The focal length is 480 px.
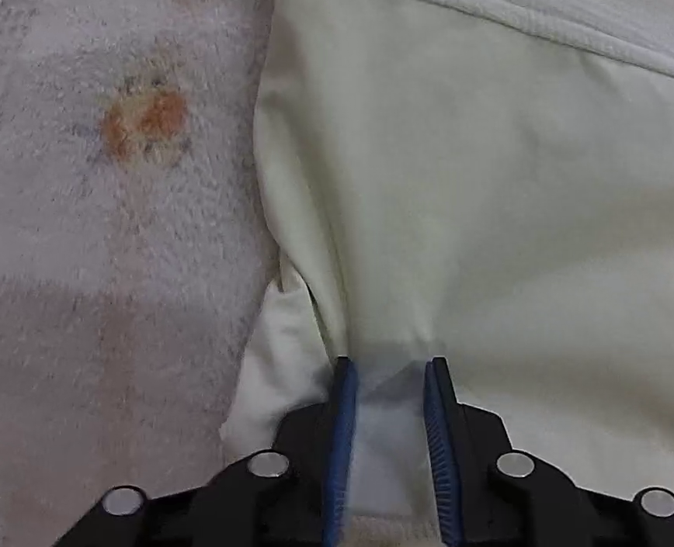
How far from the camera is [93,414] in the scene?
0.149m

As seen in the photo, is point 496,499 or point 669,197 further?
point 669,197

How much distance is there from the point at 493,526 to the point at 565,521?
1.1 centimetres

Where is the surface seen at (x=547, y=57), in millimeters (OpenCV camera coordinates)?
(59, -62, 117)

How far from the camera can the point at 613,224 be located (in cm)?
11.8

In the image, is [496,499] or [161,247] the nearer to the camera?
[496,499]

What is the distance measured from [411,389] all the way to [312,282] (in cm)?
3.8

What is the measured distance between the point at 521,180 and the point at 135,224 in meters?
0.113

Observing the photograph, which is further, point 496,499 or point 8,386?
point 8,386

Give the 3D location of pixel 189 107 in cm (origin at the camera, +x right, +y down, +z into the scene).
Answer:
(-4.6, -5.0, 13.6)

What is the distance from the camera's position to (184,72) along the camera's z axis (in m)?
0.136

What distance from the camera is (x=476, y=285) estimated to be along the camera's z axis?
0.403 ft

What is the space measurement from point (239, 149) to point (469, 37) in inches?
2.86

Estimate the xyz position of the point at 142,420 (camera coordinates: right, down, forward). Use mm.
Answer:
(-66, 49, 147)

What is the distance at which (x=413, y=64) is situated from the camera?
0.393ft

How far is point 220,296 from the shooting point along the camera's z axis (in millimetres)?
131

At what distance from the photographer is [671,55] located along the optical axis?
0.364 ft

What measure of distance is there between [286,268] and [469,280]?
4.9 cm

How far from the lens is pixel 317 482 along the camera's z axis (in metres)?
0.076

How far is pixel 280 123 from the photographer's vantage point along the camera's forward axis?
0.418ft

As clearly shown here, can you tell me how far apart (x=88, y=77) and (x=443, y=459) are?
161 millimetres
